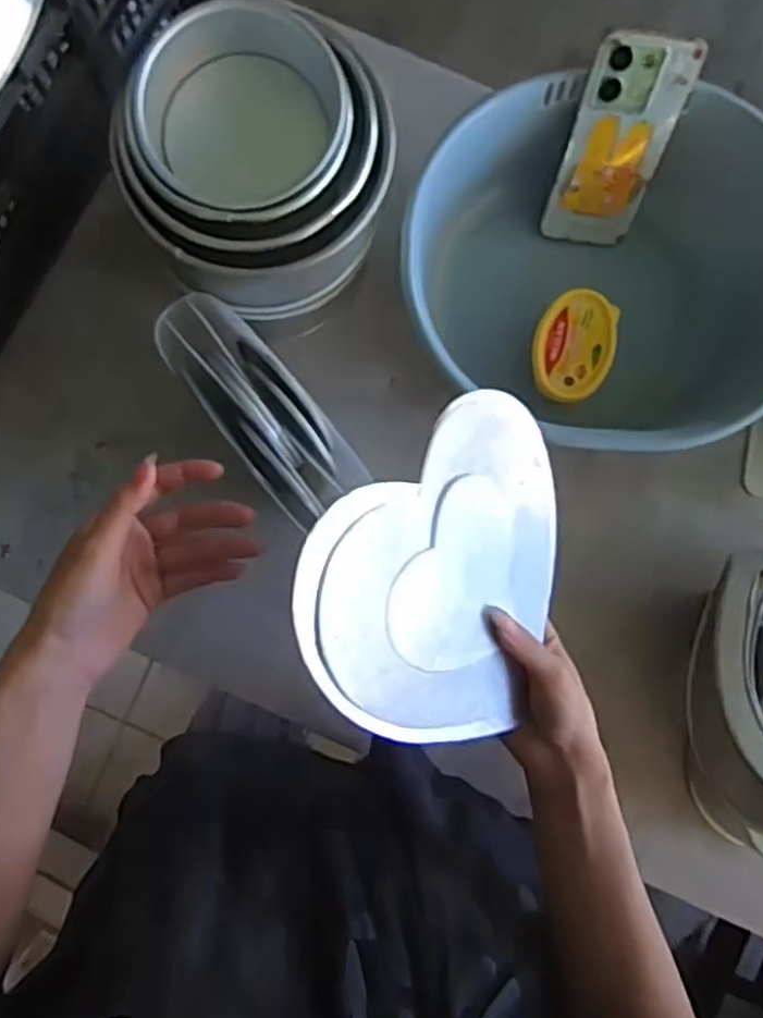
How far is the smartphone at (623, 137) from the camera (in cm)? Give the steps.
Edges: (659, 34), (579, 243)
Actual span parallel to the image plane ≈ 18.0 cm
Span in pixels = sqrt((659 - 579)^2 + (243 - 34)^2) = 224 px
Focal length ≈ 740 px
Distance from the camera = focal length * actual span / span in pixels = 740 * 18.0 / 224 = 59.5 cm
